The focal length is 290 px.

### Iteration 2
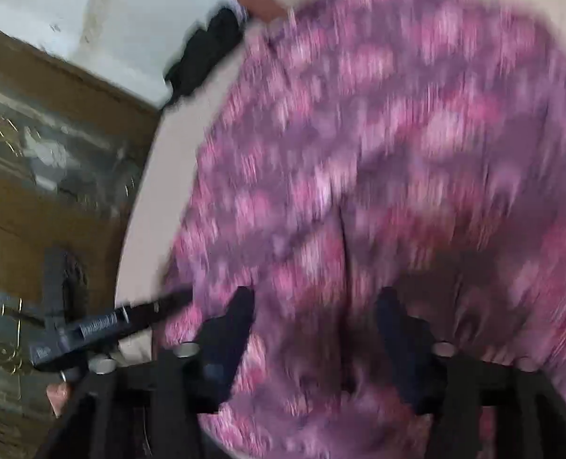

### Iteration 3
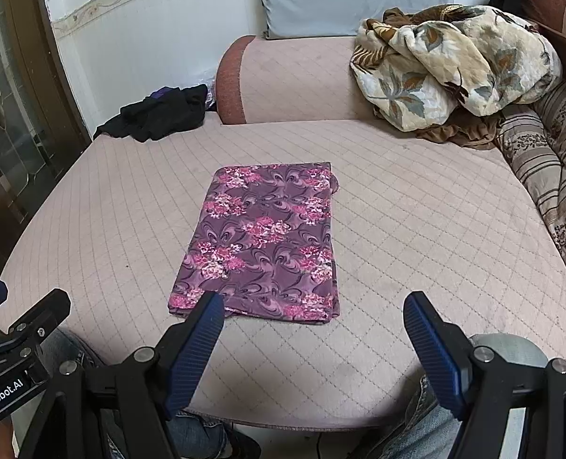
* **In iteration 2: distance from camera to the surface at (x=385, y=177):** 18 cm.
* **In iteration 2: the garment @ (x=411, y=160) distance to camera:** 17 cm.
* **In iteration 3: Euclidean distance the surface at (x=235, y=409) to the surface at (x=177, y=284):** 18 cm.
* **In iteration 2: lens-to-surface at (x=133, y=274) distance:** 58 cm.
